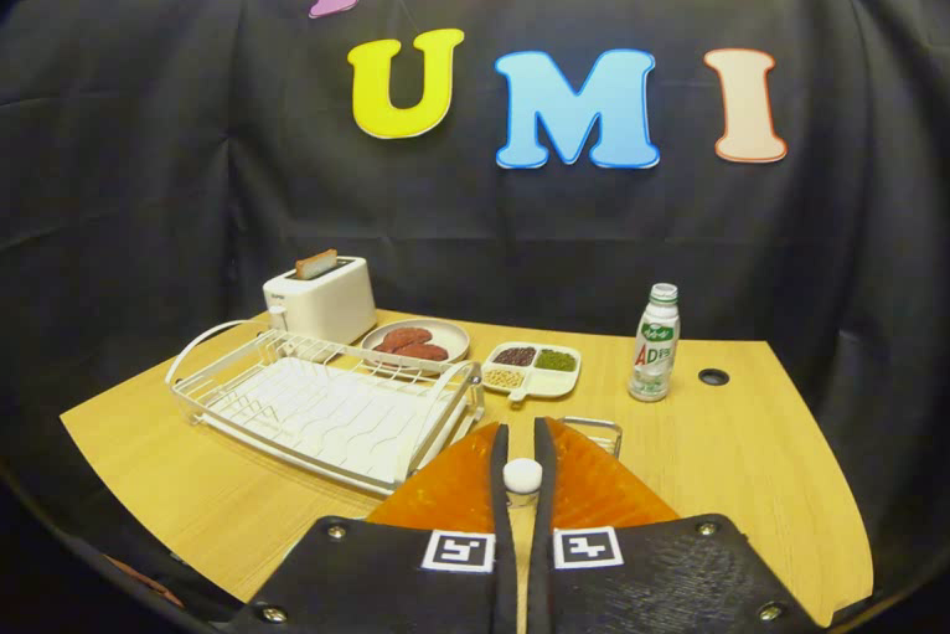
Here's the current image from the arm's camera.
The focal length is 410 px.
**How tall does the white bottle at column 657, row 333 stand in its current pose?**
Approximately 20.2 cm

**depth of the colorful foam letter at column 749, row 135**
Approximately 74.1 cm

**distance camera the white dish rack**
Approximately 49.4 cm

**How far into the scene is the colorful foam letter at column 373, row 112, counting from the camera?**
Approximately 87.2 cm

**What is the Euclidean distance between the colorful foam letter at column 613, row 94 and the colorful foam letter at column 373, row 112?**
Approximately 56.1 cm

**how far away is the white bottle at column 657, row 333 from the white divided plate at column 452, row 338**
Approximately 40.5 cm

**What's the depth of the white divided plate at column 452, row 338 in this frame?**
Approximately 76.8 cm

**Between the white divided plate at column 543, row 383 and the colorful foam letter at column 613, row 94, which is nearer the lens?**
The white divided plate

